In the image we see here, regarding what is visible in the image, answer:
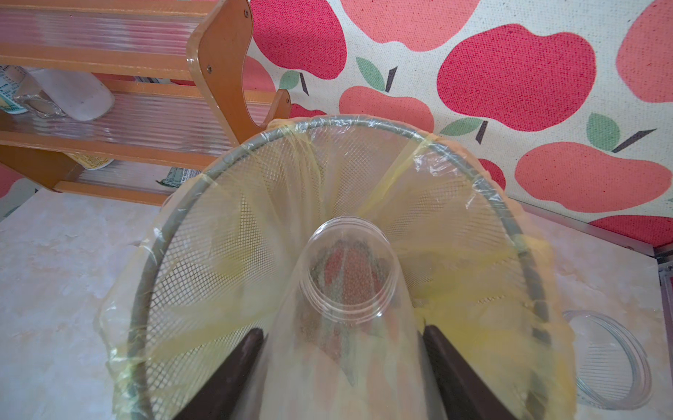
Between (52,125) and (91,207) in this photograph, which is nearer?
(52,125)

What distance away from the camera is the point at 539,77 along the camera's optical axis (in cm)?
32.6

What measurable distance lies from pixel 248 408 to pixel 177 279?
119mm

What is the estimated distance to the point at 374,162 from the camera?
0.226 metres

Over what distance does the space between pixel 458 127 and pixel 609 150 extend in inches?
8.29

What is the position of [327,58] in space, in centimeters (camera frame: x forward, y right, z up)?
(42.9, -1.5, 25.1)

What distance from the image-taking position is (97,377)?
14.52 inches

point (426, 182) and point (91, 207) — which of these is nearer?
point (426, 182)

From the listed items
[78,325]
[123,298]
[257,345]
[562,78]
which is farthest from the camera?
[78,325]

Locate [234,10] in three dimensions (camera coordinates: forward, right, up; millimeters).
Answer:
(227, -96, 175)

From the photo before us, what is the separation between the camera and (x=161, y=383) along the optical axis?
0.132m

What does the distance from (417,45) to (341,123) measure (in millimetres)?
249

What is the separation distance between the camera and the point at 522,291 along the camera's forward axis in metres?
0.148

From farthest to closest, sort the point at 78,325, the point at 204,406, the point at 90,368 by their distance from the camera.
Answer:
the point at 78,325, the point at 90,368, the point at 204,406

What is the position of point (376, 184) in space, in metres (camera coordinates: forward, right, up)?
(0.243, 0.040, 0.024)

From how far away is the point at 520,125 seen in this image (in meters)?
0.383

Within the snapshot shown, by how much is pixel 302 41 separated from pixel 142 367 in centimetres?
45.8

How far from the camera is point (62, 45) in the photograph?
22.9 centimetres

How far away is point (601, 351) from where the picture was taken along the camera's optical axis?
24.9cm

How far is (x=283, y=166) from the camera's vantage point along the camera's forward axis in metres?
0.221

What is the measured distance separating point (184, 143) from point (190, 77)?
0.179 m

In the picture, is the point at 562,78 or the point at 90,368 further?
the point at 90,368

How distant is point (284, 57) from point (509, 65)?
37.2 centimetres
